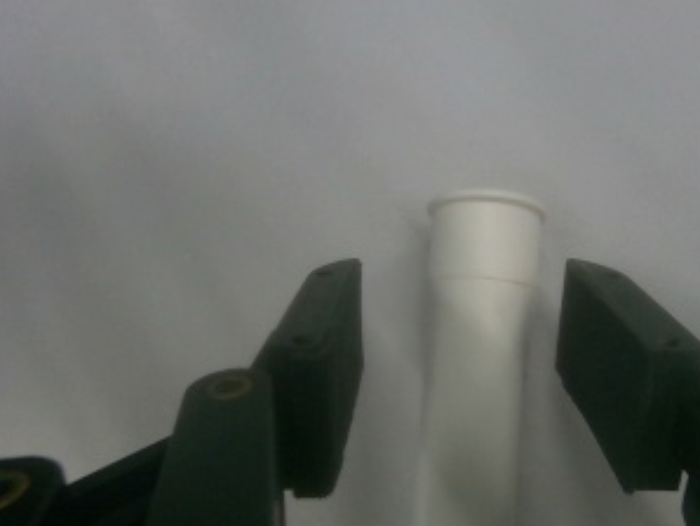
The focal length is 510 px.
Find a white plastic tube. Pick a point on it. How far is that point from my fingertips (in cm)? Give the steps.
Where the fingertips would meet: pixel (455, 292), depth: about 11.2 cm
White plastic tube: pixel (482, 334), depth: about 10.3 cm
Forward = object depth - fingertip depth = 10.3 - 11.2 = -0.9 cm
Right of the fingertips: about 0.5 cm
Down from the fingertips: about 0.8 cm
Total distance = sqrt(forward^2 + right^2 + down^2) = sqrt((-0.9)^2 + 0.5^2 + 0.8^2) = 1.3 cm
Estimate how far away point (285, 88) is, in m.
0.15
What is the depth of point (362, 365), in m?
0.12
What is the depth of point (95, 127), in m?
0.16
